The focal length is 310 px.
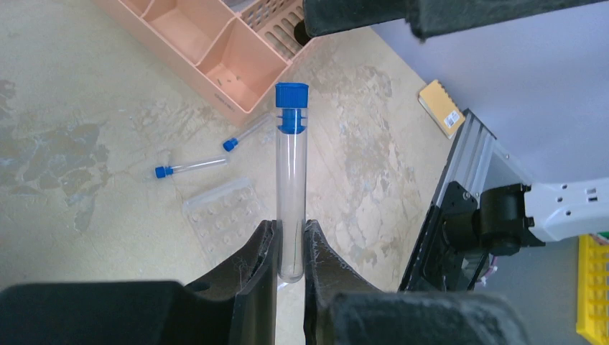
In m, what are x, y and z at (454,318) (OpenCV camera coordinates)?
(0.015, 0.015, 0.032)

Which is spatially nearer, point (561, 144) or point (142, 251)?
point (142, 251)

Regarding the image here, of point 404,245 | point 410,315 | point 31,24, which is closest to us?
point 410,315

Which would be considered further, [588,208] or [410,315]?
[588,208]

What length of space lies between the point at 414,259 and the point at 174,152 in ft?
1.233

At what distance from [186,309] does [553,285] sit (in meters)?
0.797

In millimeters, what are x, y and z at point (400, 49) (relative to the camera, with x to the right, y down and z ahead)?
(186, -257, 628)

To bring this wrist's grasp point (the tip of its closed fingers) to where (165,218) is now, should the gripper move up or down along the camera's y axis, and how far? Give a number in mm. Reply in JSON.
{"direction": "down", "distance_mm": 23}

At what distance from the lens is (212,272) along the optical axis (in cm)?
8.6

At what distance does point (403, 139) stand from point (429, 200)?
11.9 centimetres

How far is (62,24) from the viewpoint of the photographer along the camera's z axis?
1.142 ft

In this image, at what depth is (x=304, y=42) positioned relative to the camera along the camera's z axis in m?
0.490

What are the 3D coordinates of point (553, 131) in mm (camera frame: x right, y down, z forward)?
(483, -86, 604)

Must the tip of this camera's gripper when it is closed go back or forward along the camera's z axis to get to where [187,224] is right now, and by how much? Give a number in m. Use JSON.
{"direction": "forward", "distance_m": 0.198}

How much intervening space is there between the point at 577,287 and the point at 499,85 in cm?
46.6

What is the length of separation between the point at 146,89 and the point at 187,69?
0.178 ft

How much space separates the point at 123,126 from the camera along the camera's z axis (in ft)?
1.134

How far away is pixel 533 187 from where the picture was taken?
394 millimetres

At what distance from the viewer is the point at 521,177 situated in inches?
27.04

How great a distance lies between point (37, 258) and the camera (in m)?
0.278

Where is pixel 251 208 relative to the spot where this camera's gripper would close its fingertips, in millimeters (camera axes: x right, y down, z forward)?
(-64, 17, 238)

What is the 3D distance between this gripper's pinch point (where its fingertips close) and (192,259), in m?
0.234

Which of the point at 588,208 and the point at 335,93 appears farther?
the point at 335,93

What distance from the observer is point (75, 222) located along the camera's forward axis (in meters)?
0.299

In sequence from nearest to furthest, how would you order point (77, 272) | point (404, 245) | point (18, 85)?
point (77, 272) < point (18, 85) < point (404, 245)

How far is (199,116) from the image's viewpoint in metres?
0.391

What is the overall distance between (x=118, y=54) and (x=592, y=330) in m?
0.924
